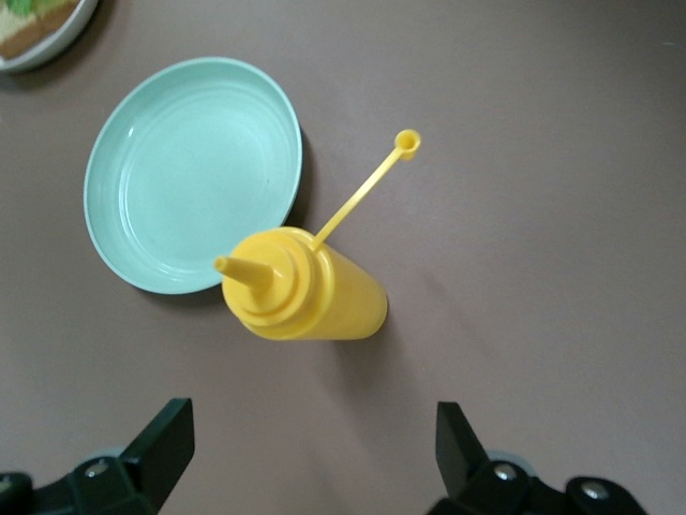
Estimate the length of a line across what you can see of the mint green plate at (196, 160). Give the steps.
Actual size ≈ 19.9 cm
Opposite edges: (102, 257), (280, 88)
Size in pixels = √((280 - 102)² + (257 - 88)²) = 245 px
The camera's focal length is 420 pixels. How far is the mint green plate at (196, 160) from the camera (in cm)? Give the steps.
Depth = focal length · actual size / size in pixels = 420 · 19.9 / 245 = 34.1 cm
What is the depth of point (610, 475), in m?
0.245
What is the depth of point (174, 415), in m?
0.133
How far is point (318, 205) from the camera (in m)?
0.325
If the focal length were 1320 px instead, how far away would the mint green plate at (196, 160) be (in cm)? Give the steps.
Depth = focal length · actual size / size in pixels = 1320 · 19.9 / 245 = 107.2 cm
